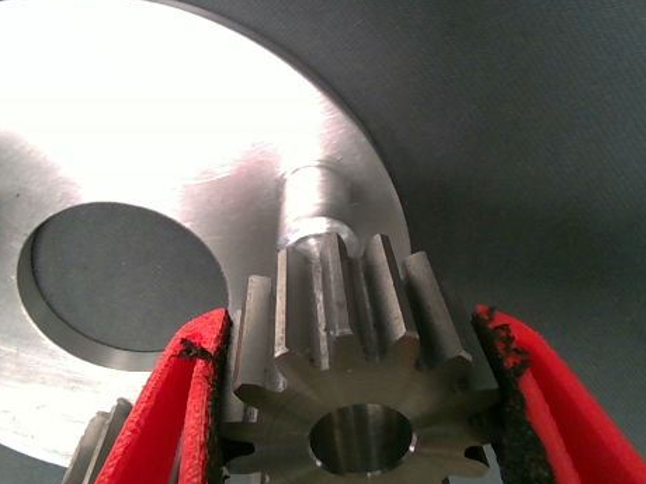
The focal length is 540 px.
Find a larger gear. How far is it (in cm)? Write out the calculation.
Pixel: (364, 385)
Opposite edges: (231, 365), (498, 396)
Apparent size = √((498 − 231)² + (396 − 365)²) = 269 px
Physical size ≈ 3.8 cm
Distance from the camera = focal length × physical size ÷ apparent size = 540 × 3.8 ÷ 269 = 7.6 cm
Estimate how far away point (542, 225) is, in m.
0.135
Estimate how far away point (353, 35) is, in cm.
11.3
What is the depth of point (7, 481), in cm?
17.5
